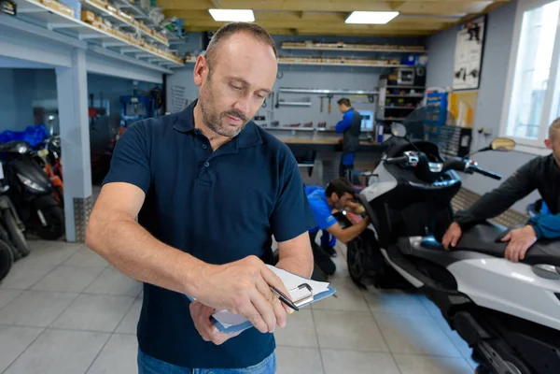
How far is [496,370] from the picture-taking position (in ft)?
6.29

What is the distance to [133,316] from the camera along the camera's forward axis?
2.79 m

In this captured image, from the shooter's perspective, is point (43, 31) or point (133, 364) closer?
point (133, 364)

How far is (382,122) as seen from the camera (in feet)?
25.2

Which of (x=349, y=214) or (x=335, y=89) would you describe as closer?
(x=349, y=214)

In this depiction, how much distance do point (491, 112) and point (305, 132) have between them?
4097mm

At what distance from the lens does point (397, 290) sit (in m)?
3.40

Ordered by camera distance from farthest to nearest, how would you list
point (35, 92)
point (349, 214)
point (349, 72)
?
point (349, 72) > point (35, 92) > point (349, 214)

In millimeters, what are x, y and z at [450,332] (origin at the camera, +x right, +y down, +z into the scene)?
(1242, 1058, 2752)

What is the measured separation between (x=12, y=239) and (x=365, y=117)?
21.0ft

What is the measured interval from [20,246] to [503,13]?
6.12 m

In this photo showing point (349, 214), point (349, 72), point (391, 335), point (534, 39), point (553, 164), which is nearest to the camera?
point (553, 164)

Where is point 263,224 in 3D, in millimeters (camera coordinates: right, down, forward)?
(-45, 104, 1036)

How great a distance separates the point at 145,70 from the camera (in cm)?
658

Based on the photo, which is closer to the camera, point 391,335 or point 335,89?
point 391,335

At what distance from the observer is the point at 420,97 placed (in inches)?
301

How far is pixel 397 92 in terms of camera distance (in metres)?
7.67

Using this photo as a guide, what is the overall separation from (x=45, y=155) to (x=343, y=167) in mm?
4731

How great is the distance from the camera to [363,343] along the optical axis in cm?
260

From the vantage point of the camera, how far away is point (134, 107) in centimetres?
725

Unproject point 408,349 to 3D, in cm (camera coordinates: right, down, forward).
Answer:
(87, 110, 256)

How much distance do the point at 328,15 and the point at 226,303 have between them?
20.7ft

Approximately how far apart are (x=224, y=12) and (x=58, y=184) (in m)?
3.35
